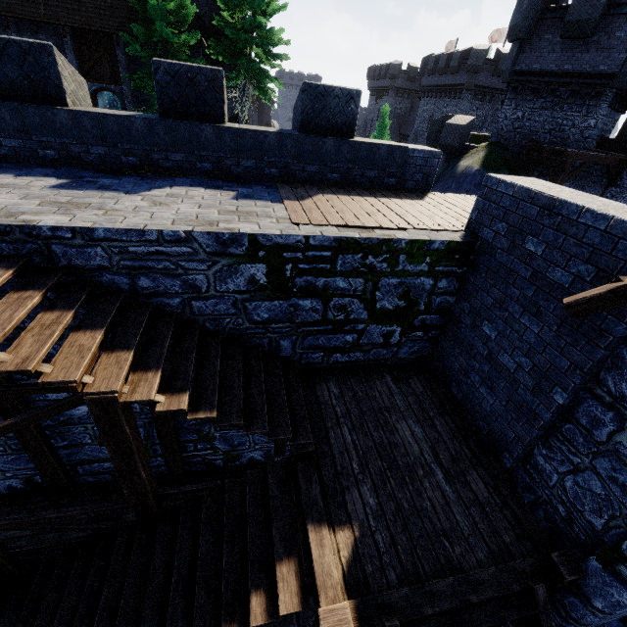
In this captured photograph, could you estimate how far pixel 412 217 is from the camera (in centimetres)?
617

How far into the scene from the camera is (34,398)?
5.46m

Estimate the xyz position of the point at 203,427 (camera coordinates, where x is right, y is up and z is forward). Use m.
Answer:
(-2.38, -2.46, 6.76)

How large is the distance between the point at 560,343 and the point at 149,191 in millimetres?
6983

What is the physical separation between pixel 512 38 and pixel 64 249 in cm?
2369

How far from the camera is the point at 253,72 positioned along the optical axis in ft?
70.8

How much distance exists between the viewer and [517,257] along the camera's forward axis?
469cm

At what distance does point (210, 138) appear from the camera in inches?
266

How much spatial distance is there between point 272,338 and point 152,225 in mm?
2637

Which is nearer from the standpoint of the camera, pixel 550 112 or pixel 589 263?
pixel 589 263

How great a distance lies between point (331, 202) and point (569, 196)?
12.6 feet

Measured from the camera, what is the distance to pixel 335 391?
6.00m

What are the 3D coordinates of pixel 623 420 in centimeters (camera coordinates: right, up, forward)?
(349, -121, 353)

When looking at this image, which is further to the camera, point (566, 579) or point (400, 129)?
point (400, 129)

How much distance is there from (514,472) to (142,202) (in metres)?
7.49

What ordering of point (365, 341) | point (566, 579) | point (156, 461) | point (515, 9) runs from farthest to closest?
point (515, 9), point (156, 461), point (365, 341), point (566, 579)

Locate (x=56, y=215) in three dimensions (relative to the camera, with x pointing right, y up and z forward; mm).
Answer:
(-3579, 1370, 4363)

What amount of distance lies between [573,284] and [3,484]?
1081 centimetres

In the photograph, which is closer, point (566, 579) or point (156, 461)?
point (566, 579)

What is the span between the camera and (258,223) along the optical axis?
16.4ft

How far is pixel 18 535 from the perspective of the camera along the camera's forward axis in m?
6.16

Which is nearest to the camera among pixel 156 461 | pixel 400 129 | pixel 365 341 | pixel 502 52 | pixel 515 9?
pixel 365 341

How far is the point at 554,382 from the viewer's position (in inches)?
165
